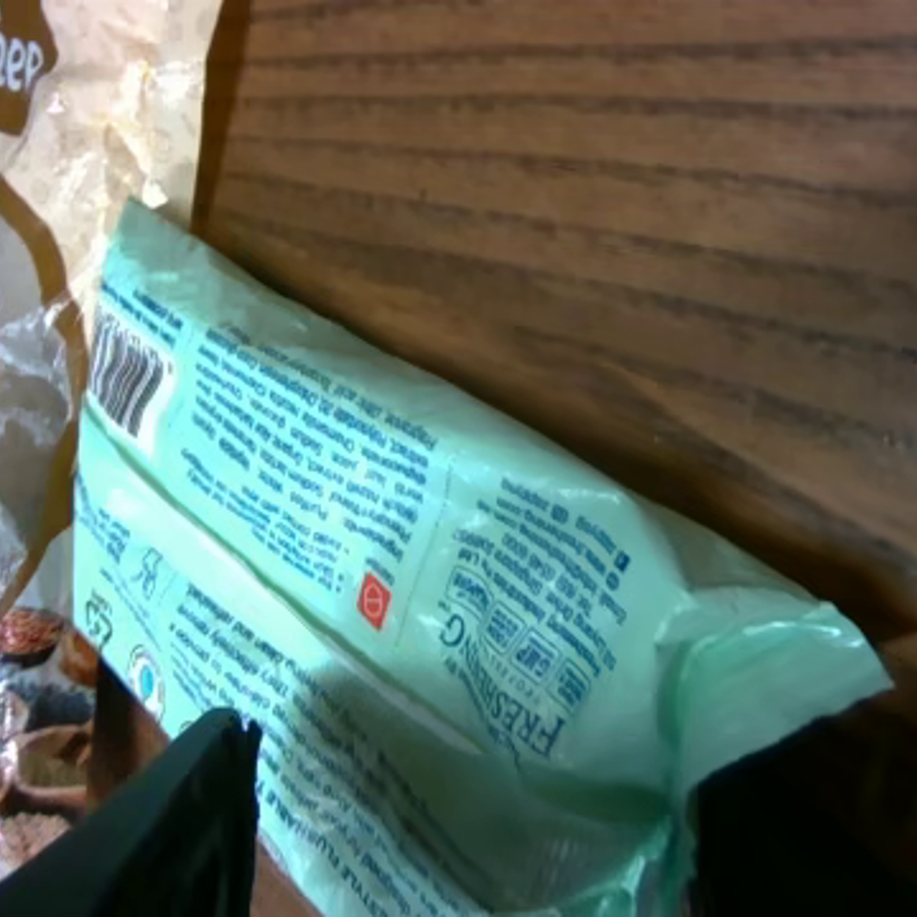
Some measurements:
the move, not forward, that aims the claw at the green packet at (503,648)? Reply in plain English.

You point straight at the green packet at (503,648) after moving 0.2cm to the right and 1.5cm up.

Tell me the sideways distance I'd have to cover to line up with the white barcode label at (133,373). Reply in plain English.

In the left-right direction, the white barcode label at (133,373) is displaced from the claw by 5.7cm to the left.

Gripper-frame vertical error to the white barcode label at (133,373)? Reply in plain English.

To line the gripper up with the white barcode label at (133,373) in its own frame, it must move 2.8cm up.

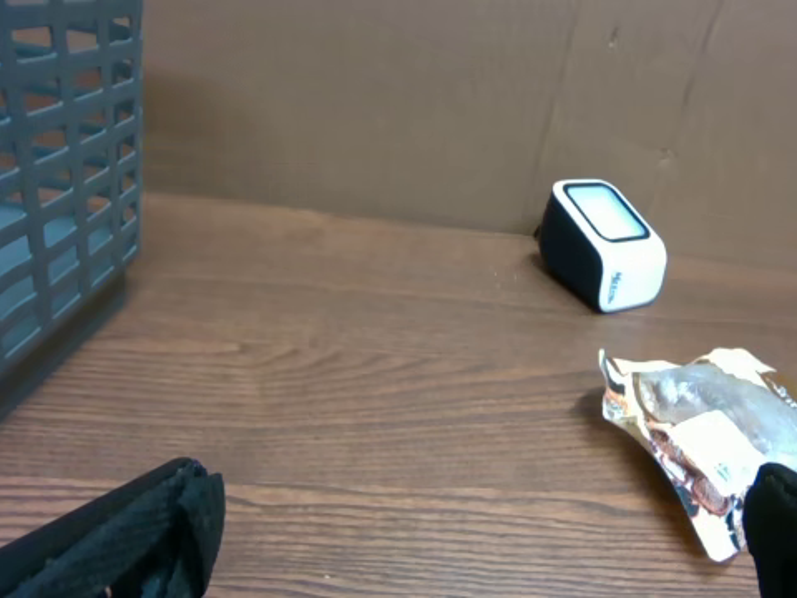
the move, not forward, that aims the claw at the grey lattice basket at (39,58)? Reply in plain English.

You point straight at the grey lattice basket at (39,58) after moving 20.3cm to the left and 6.4cm up.

